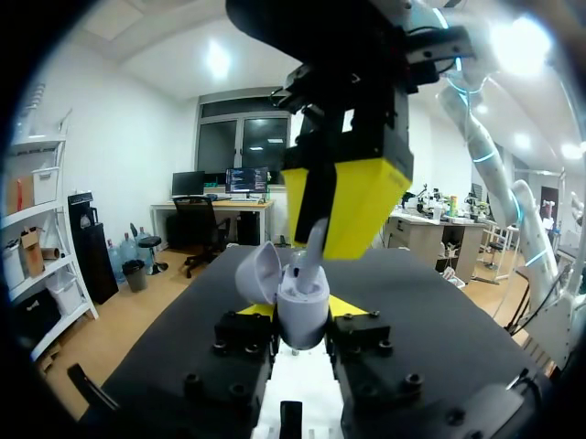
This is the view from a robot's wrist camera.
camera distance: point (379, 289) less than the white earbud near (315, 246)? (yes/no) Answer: No
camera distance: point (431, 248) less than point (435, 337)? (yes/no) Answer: No
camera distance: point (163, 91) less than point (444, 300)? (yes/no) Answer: No
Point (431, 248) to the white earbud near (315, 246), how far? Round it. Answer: Roughly 171 centimetres in a straight line.
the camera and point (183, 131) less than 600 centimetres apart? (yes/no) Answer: Yes
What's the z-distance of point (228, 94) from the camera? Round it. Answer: I'd say 252 centimetres.
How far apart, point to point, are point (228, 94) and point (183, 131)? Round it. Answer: Somewhere around 97 centimetres.
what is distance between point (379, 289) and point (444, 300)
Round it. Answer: Straight line: 17 centimetres.
